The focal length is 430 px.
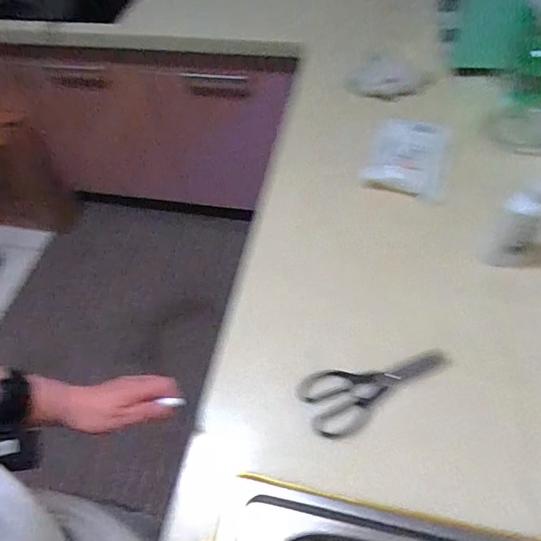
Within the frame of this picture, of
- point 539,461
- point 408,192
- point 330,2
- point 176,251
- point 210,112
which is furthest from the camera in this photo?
point 176,251

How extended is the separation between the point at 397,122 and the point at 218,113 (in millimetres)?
717

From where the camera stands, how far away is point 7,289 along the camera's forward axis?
5.467 ft

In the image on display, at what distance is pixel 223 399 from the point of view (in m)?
0.572

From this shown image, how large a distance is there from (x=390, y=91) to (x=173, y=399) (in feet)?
2.408

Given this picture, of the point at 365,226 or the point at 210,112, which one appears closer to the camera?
the point at 365,226

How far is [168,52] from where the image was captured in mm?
1156

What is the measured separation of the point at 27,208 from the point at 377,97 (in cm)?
146.8

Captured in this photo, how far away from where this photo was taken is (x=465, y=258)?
2.136 feet

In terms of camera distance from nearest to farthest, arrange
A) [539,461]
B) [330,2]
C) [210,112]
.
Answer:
[539,461] → [330,2] → [210,112]

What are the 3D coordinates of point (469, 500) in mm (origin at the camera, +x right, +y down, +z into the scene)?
(239, 276, 514)

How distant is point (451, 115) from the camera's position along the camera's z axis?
869mm

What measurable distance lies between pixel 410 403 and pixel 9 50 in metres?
1.333

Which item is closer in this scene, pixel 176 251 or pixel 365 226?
pixel 365 226

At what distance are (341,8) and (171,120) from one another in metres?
0.678

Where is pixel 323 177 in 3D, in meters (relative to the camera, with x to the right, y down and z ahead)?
(0.101, -0.176, 0.810)

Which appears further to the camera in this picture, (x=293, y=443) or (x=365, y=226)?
(x=365, y=226)

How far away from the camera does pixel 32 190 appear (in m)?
1.731

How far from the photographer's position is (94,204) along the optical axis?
5.863 ft

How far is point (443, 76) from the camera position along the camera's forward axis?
0.873 metres

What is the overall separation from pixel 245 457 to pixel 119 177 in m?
1.455

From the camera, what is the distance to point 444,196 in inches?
27.97

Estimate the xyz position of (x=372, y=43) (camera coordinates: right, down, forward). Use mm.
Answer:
(272, -608, 1148)
